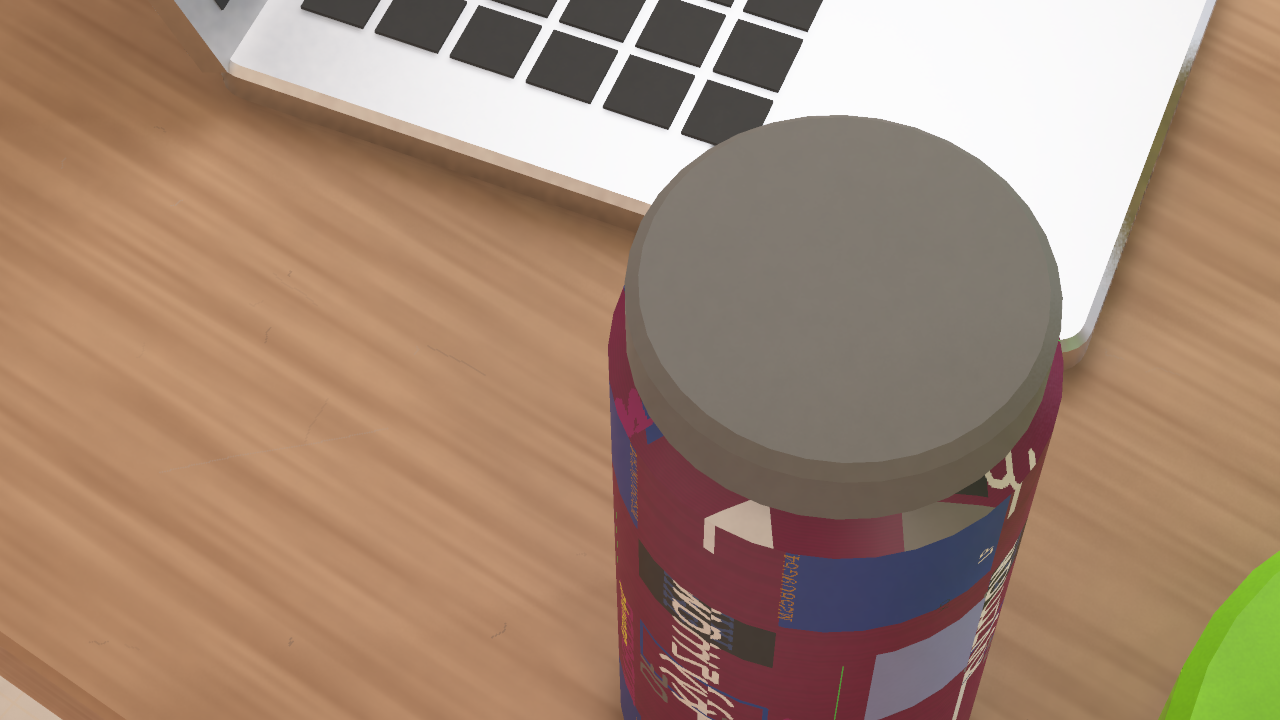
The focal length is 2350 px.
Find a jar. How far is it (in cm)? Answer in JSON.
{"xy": [826, 425], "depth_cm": 32.6}
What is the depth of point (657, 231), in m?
0.344
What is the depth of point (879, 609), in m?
0.354
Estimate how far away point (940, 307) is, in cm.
33.6
